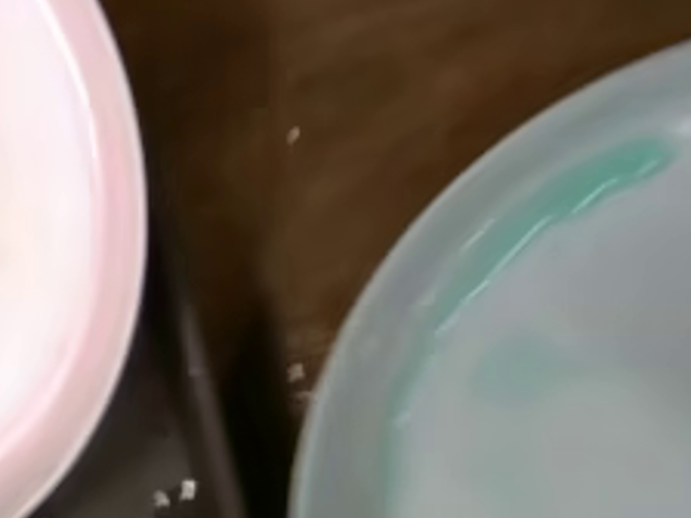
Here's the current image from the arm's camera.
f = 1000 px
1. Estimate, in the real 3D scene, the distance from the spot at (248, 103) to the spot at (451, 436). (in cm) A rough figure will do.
Approximately 8 centimeters.
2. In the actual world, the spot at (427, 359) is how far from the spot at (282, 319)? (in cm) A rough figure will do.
Approximately 3 centimeters.
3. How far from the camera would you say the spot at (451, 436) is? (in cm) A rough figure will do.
Approximately 21 centimeters.
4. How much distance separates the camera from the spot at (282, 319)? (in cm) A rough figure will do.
Approximately 22 centimeters.
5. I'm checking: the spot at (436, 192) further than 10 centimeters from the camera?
Yes.
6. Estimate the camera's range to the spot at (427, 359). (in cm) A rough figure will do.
Approximately 20 centimeters.
